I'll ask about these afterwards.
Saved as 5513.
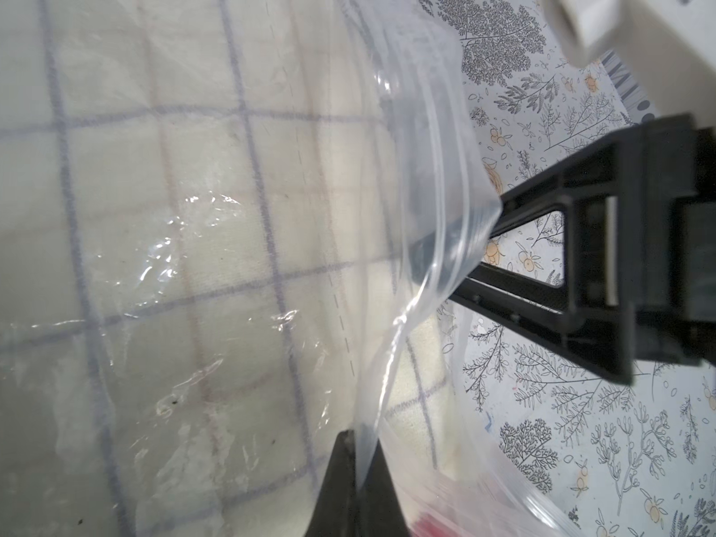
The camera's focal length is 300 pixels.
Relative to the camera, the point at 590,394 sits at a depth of 25 cm.
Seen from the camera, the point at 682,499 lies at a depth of 26 cm.
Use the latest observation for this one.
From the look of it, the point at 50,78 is 11 cm from the camera.
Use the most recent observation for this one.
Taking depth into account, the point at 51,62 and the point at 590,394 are 37 cm apart.
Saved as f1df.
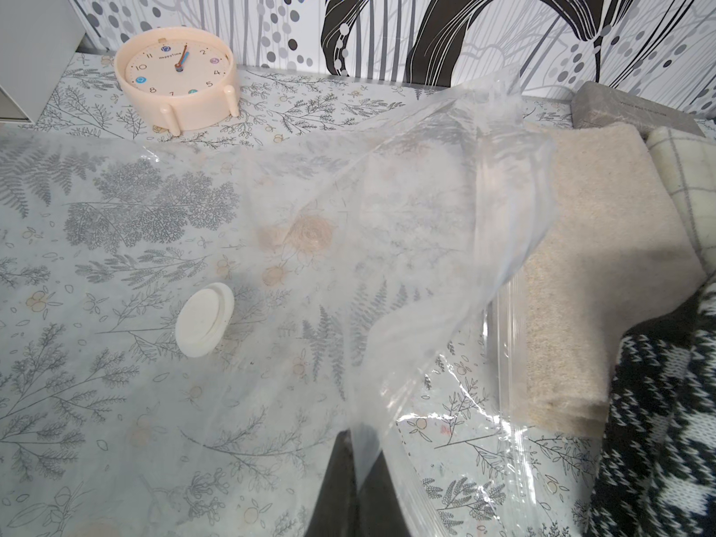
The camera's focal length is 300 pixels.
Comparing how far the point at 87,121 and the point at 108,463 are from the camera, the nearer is the point at 108,463.
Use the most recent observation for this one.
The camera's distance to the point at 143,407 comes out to 22 cm.
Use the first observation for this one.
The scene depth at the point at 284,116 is 14 cm.
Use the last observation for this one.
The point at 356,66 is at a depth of 44 cm.
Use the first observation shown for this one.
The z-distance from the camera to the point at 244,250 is 12 cm.
